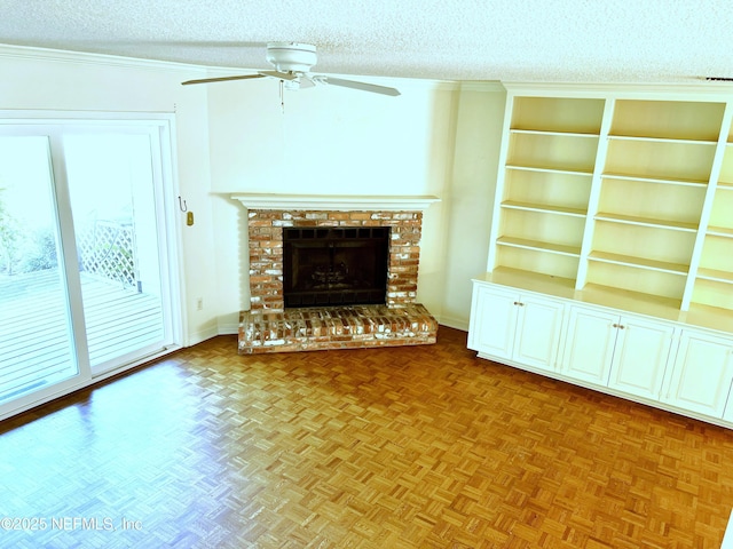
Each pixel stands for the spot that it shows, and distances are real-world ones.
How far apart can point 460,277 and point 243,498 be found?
10.2 feet

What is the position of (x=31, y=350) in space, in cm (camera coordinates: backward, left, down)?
(-376, 233, 53)

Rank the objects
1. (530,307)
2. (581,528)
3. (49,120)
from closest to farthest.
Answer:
(581,528), (49,120), (530,307)

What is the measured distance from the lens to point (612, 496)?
10.2 feet

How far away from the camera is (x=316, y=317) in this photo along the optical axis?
491 centimetres

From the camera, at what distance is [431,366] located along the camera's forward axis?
4.59m

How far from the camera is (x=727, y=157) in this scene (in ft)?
12.8

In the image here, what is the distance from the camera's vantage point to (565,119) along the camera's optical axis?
4.48m

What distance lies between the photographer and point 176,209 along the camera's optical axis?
4430 mm

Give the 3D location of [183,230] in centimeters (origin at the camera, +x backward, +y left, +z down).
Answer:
(-453, 153, -37)

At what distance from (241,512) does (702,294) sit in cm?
365

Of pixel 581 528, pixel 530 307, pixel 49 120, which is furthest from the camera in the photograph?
pixel 530 307

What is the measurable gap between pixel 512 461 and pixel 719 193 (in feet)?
8.17

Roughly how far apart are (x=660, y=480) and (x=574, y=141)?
105 inches

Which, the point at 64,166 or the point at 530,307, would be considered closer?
the point at 64,166

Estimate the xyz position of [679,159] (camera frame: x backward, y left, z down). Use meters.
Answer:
(-4.07, -2.36, -0.87)

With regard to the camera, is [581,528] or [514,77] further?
[514,77]

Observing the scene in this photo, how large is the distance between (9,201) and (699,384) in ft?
15.7

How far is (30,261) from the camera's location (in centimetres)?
361

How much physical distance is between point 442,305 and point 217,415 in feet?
8.54

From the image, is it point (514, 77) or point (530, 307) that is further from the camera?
point (530, 307)

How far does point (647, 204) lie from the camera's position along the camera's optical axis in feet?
14.0

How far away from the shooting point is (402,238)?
5066mm
